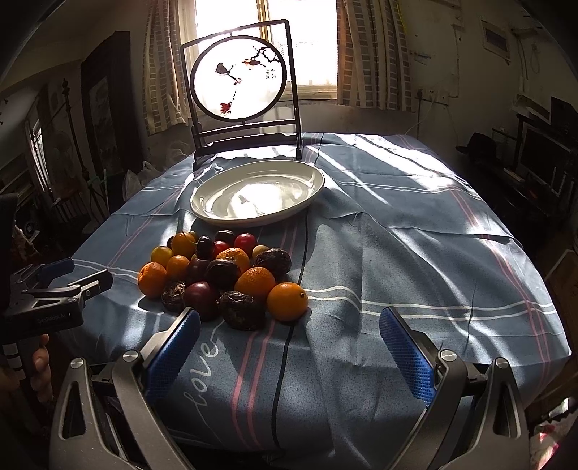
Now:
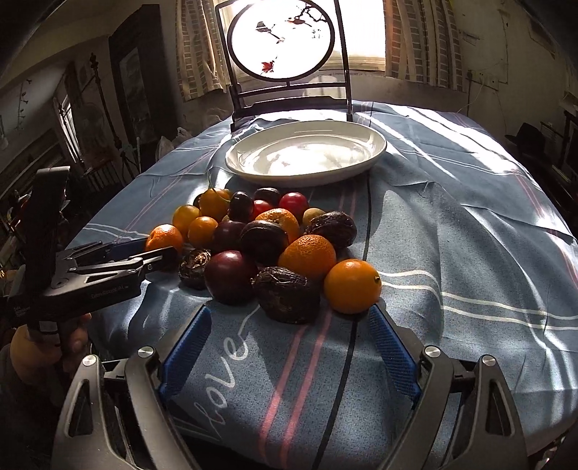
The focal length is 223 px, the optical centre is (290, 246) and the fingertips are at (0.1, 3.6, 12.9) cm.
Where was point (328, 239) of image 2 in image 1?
[269, 269]
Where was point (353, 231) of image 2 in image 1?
[287, 262]
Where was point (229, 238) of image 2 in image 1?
[198, 272]
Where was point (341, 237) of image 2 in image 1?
[279, 267]
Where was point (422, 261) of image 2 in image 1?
[341, 279]
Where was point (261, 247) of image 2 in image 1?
[221, 278]
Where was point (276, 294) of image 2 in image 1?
[234, 310]
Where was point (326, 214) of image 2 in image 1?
[267, 251]
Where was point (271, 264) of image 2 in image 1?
[229, 290]
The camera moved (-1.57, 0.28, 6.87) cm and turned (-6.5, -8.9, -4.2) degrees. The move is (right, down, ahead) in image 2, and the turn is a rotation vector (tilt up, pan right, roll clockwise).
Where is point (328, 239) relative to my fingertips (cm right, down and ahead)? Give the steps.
In image 1: (269, 269)
Lens distortion: small
Without the rotation = (269, 269) rotated by (6.5, 8.9, 4.2) degrees = (303, 243)
Shift in x = 303 - 328 = -25 px
Pixels from centre = 303 - 290 = 13 px
Depth = (focal length · move right - pixels from centre · move ahead) / shift = (223 · (-1.57) - 13 · 6.87) / (-25) = (-350.11 - 89.31) / (-25) = -439.42 / (-25) = 17.6 cm
Right of the camera = (x - centre x) · depth / focal length = (328 - 290) · 17.6 / 223 = 3.0 cm
Down from the camera = (y - centre y) · depth / focal length = (239 - 246) · 17.6 / 223 = -0.6 cm
From the fingertips = (right, down, depth) - fingertips = (3.0, -0.6, 17.6) - (0.1, 3.6, 12.9) = (2.9, -4.2, 4.7) cm
Between the fingers? no
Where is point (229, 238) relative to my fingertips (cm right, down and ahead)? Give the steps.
In image 1: (198, 272)
Lens distortion: small
Without the rotation = (198, 272) rotated by (6.5, 8.9, 4.2) degrees = (236, 241)
Shift in x = 236 - 229 = 7 px, too small to triangulate
Depth by eye ≈ 18.8 cm
Right of the camera ≈ -5.3 cm
Down from the camera ≈ -0.7 cm
From the fingertips = (right, down, depth) - fingertips = (-5.3, -0.7, 18.8) - (0.1, 3.6, 12.9) = (-5.4, -4.3, 5.9) cm
Between the fingers? no
